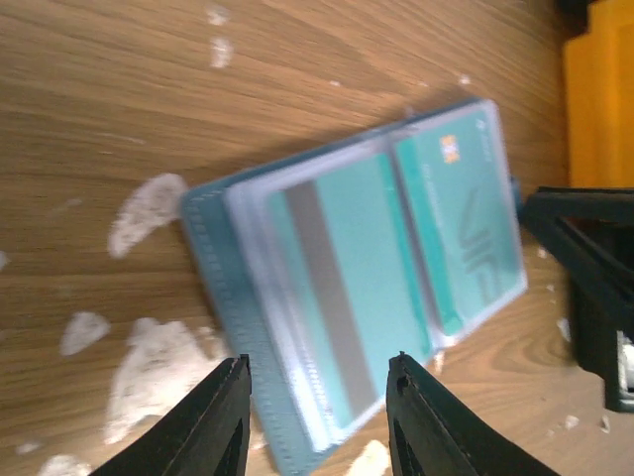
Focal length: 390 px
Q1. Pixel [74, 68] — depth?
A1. 9.6 cm

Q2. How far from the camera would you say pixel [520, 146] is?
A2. 22.0 cm

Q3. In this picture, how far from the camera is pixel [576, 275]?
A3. 17.4 cm

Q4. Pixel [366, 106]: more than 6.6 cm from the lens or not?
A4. Yes

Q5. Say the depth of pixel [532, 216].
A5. 18.7 cm

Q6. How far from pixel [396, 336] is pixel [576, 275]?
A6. 9.2 cm

